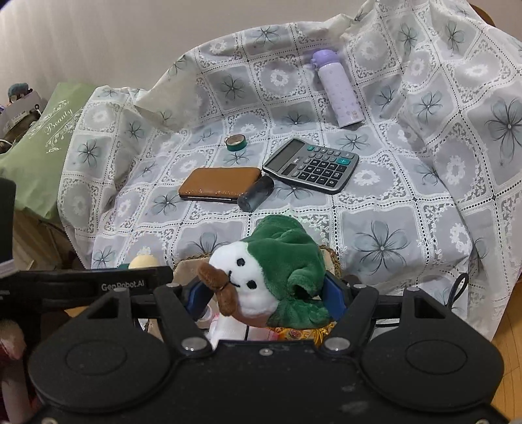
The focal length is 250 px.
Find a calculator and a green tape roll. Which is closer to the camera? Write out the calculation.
Calculator: at (325, 170), depth ≈ 39.7 cm
Green tape roll: at (236, 142), depth ≈ 54.8 cm
Comparison: 39.7 < 54.8
Closer to the camera: calculator
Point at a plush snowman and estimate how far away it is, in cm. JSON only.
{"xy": [265, 279], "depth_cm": 11.7}
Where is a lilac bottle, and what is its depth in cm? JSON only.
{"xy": [332, 75], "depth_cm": 46.2}
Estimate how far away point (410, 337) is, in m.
0.05
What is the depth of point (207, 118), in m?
0.63
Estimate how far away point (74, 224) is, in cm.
40.6
